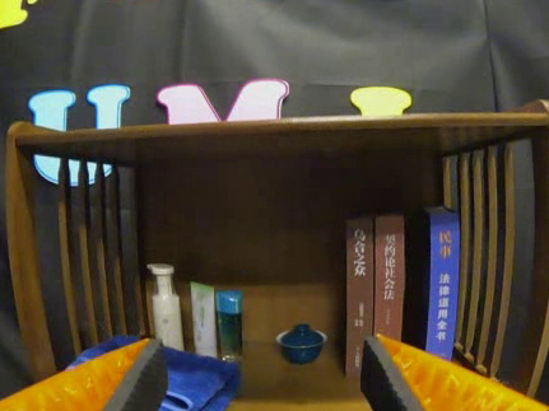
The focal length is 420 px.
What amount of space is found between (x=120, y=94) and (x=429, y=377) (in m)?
1.131

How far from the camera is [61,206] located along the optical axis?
471 mm

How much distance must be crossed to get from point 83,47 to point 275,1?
587 mm

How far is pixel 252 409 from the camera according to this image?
458mm

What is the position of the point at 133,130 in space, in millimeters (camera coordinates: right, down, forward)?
(-131, -78, 365)

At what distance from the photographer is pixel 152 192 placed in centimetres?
73.6

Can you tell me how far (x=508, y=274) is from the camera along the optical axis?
427 millimetres

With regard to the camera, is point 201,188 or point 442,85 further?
point 442,85

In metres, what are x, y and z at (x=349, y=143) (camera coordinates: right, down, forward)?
(0.087, -0.081, 0.469)

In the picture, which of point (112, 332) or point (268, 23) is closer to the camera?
point (112, 332)

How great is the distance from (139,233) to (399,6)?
96.0 cm

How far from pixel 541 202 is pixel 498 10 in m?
1.006

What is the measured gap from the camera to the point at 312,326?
0.705 m

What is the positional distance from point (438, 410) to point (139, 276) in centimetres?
66.3

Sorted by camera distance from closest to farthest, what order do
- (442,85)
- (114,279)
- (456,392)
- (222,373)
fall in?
(456,392) → (222,373) → (114,279) → (442,85)

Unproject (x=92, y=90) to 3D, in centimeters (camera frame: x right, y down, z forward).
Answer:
(-51.7, -36.4, 105.9)

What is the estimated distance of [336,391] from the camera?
50.0cm

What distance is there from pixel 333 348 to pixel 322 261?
0.563 feet

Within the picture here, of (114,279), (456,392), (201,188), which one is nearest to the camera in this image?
(456,392)

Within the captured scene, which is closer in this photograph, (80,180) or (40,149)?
(40,149)

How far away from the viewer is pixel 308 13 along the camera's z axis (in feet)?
3.354

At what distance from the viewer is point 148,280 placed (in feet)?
2.304

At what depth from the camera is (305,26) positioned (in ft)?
3.356
